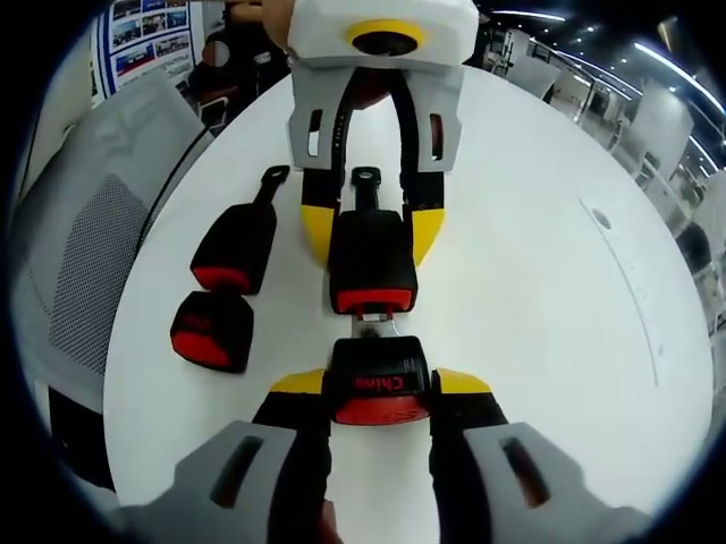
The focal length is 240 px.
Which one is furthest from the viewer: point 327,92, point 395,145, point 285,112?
point 285,112

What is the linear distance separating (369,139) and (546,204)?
24.1 centimetres

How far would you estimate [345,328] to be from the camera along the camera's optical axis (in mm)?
146

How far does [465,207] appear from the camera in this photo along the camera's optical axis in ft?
0.701

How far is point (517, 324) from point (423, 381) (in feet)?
0.316

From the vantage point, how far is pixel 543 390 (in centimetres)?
12.2

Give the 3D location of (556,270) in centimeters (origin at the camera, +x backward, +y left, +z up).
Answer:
(-18.1, -18.0, 0.2)

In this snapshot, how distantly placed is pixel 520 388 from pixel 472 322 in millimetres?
60

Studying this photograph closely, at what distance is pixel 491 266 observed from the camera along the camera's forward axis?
17.9cm

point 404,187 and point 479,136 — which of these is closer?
point 404,187

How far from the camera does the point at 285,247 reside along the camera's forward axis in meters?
0.179

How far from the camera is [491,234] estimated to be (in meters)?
0.198

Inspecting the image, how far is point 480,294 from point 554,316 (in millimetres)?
75

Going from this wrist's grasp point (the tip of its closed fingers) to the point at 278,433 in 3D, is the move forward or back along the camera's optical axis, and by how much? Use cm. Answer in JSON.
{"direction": "back", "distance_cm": 6.8}

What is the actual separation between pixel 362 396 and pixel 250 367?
2.98 inches

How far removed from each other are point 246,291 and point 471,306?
15.5 centimetres

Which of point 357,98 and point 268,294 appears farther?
point 268,294

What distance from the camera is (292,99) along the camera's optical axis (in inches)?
15.82

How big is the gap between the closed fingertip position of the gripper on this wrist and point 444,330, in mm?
55

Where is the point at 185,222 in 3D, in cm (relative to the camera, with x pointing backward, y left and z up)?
(-19.4, 19.4, 5.2)

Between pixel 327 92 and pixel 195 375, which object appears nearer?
pixel 327 92

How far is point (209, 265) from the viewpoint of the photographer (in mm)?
129

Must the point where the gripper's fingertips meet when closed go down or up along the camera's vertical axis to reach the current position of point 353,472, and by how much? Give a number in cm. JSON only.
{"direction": "down", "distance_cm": 4.7}

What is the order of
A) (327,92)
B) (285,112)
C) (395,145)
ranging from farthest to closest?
(285,112) > (395,145) > (327,92)

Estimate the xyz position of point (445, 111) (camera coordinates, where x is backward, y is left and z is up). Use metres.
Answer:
(-0.105, -0.041, 0.087)

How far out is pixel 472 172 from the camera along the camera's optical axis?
246 millimetres

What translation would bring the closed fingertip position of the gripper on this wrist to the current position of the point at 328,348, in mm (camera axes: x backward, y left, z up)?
(-13, 29, 16)
